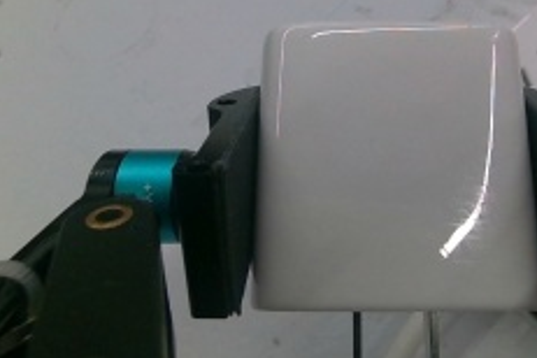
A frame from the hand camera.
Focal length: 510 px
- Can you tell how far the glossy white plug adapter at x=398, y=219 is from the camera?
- 72 mm
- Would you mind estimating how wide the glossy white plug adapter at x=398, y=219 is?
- 40 mm
